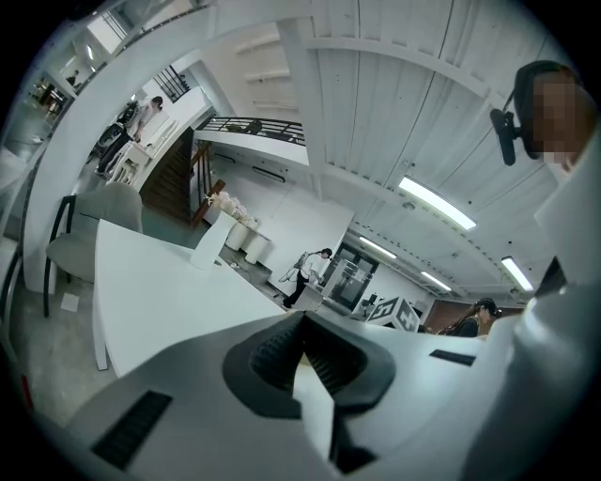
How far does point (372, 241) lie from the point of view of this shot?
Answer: That's 3.77 meters.
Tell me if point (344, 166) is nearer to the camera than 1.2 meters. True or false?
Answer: false
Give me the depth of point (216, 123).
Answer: I'd say 3.93 meters.
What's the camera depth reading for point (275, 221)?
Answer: That's 3.77 meters.
